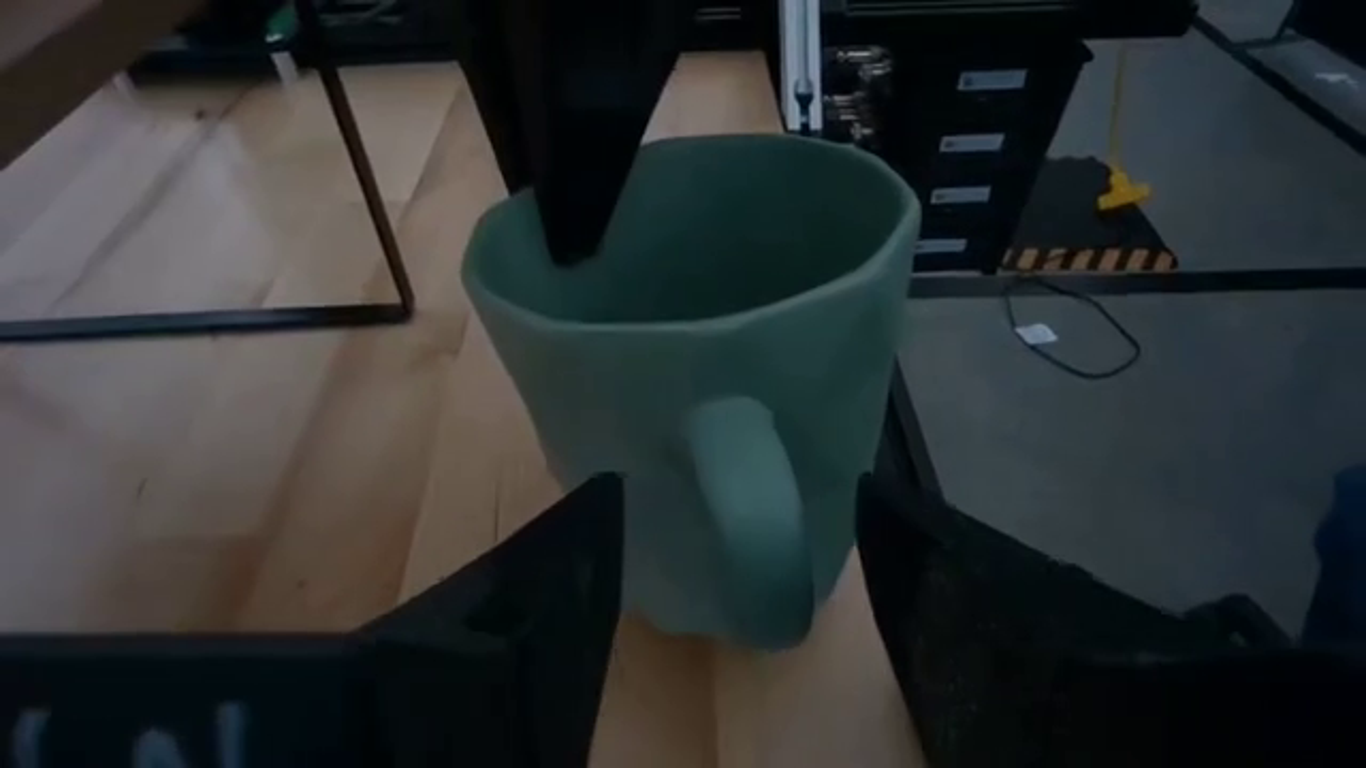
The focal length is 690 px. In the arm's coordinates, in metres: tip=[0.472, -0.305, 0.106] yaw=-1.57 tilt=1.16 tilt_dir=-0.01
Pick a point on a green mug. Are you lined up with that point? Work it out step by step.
Green mug: at (699, 348)
Going straight down, the gripper lands at: (751, 510)
Offset right in the image ≈ -0.009 m
Offset up in the image ≈ 0.010 m
Image right, in the arm's axes = (cos(yaw), sin(yaw)) = (cos(-1.57), sin(-1.57)) = (0.001, -1.000)
Image up, in the arm's axes = (-sin(yaw), cos(yaw)) = (1.000, 0.001)
Move = offset right × image right + offset up × image up = -0.009 × (0.001, -1.000) + 0.010 × (1.000, 0.001) = (0.010, 0.009) m
New position = tip + move = (0.472, -0.305) + (0.010, 0.009) = (0.482, -0.296) m
Distance to move = √(0.010² + 0.009²) = 0.013 m
Lined up (within 0.02 m)? 0.013 < 0.02, so yes
